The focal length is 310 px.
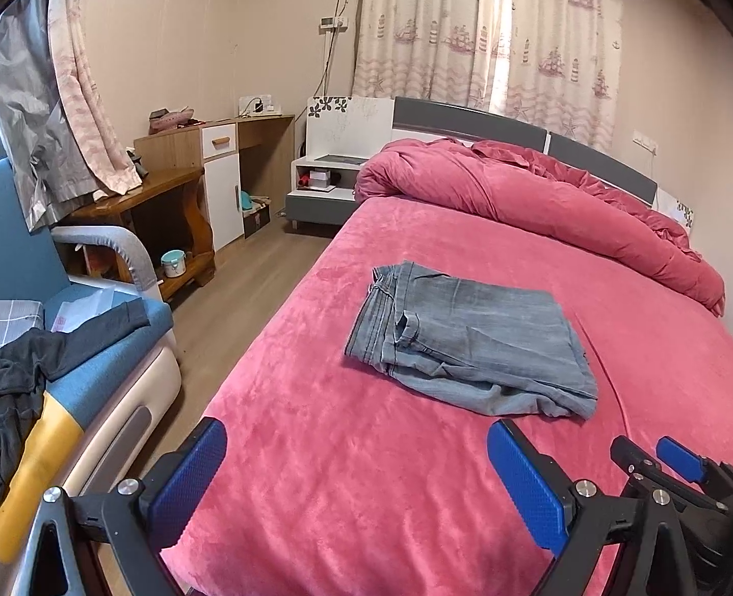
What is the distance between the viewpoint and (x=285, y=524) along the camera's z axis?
0.216m

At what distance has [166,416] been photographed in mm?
760

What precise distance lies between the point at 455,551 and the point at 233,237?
167.3cm

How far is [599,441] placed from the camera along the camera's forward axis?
0.958ft

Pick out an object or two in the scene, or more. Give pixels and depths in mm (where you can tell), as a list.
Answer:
- pink bed (359, 482): 260 mm
- wooden desk (165, 196)
- grey-blue denim pants (476, 336): 369 mm

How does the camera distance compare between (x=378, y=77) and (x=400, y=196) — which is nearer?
(x=400, y=196)

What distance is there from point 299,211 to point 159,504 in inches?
70.92

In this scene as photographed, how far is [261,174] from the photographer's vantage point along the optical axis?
2.114 metres

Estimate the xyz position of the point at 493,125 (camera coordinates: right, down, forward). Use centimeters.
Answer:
(74.6, -103.4, 154.0)

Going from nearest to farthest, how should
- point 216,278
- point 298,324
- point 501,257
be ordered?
point 298,324 → point 501,257 → point 216,278

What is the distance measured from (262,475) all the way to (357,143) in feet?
6.243

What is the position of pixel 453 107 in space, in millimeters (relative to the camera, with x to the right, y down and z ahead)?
(513, -1127, 1541)

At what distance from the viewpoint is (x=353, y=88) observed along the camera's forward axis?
1632 mm

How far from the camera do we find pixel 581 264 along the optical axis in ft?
2.506

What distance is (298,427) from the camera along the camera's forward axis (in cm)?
30.6

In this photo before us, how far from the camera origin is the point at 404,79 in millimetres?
1545

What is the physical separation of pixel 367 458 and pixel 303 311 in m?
0.268

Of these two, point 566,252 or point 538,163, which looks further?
point 538,163
